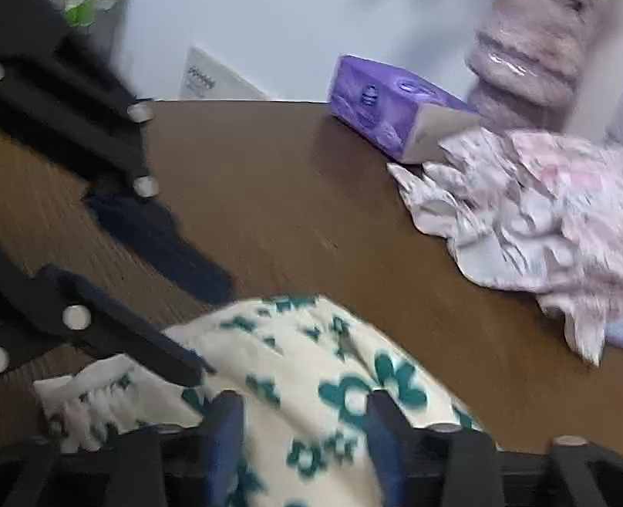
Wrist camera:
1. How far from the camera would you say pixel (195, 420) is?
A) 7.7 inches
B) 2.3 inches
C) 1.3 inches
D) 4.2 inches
A
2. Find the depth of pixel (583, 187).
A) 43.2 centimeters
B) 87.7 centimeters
A
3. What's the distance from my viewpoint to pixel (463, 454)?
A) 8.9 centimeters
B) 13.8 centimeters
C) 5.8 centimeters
A
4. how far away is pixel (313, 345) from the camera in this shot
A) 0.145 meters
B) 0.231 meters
B
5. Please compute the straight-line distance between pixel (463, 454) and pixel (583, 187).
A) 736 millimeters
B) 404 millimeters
B
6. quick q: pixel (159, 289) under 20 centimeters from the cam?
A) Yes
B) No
B
